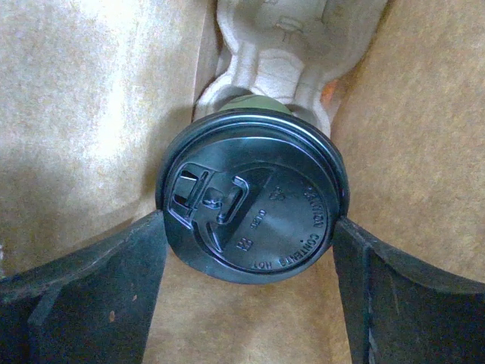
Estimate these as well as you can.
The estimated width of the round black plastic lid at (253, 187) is 3.3 inches.
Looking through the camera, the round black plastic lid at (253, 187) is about 5.5 inches away.
